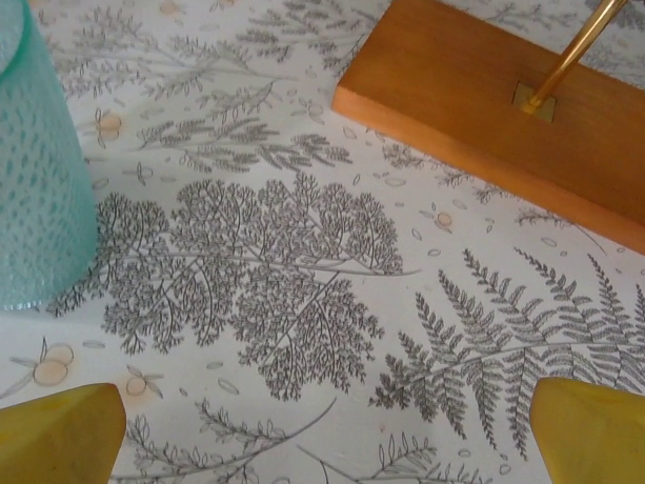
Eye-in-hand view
Query: From where the camera stands, is the surface at column 586, row 201 or the surface at column 32, row 347 closer? Tell me briefly.
Result: Looks like the surface at column 32, row 347.
Query: Of the surface at column 337, row 75 and the surface at column 572, row 28, which is a longer way from the camera? Tell me briefly.
Result: The more distant is the surface at column 572, row 28.
Query: From the camera, how far is the surface at column 465, row 139? A rough figure will do. Tell me briefly.
Result: About 22 cm from the camera.
Query: Tell me the distance from the camera to the surface at column 552, row 435. A rough figure will do. Tell me briefly.
Result: Around 9 cm.
